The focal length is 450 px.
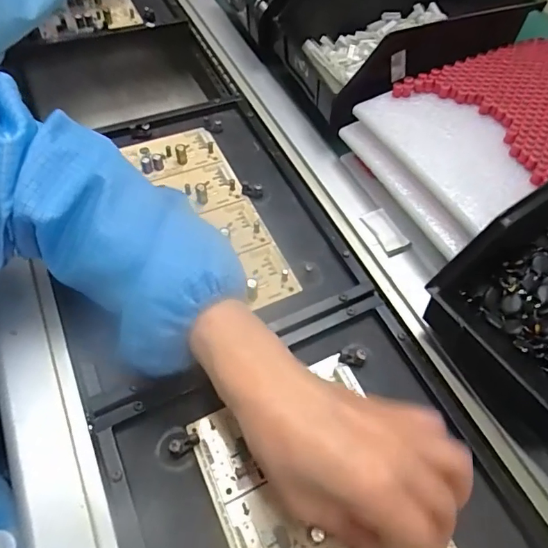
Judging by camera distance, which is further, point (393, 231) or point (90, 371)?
point (393, 231)

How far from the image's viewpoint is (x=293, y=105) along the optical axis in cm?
49.1

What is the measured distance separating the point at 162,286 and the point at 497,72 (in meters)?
0.380

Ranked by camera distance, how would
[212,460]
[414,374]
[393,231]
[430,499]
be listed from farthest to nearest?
1. [393,231]
2. [414,374]
3. [212,460]
4. [430,499]

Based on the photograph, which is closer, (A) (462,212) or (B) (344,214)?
(A) (462,212)

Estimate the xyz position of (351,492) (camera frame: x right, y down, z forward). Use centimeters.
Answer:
(3.8, 10.5, 22.7)

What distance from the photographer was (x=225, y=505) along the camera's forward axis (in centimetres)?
30.0

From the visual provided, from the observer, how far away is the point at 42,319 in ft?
1.163

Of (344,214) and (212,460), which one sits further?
(344,214)

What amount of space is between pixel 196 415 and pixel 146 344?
3.47 inches

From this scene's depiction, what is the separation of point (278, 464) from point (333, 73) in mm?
423

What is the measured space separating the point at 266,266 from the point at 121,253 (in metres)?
0.145

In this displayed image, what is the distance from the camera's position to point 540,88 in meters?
0.406

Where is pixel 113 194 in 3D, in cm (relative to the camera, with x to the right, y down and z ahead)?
(-10.0, -5.1, 28.5)

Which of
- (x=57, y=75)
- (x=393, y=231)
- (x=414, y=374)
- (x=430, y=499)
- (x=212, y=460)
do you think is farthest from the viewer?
(x=57, y=75)

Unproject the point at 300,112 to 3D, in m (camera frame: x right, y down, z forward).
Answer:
(0.029, -0.177, 0.483)

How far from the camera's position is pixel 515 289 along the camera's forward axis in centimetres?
33.4

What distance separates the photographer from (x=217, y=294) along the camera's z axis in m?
0.271

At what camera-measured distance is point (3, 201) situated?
269 mm

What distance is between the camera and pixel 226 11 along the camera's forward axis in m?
0.585

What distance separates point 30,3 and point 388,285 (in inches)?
17.18

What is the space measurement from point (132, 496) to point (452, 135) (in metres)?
0.368

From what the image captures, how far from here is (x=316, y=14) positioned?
1.601 ft
